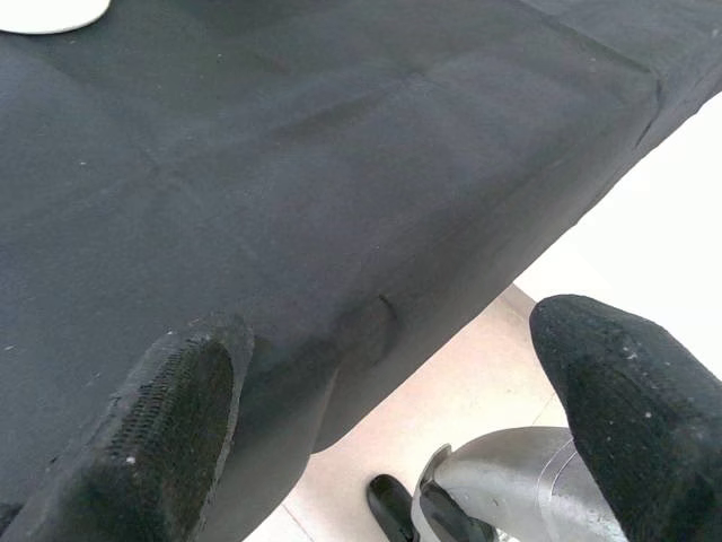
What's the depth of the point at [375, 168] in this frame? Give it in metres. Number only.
0.165

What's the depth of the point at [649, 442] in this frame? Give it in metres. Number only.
0.064

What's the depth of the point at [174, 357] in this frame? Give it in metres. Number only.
0.073

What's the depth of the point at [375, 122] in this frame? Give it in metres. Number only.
0.179

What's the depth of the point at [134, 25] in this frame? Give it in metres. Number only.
0.179

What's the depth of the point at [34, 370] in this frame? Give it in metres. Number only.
0.101

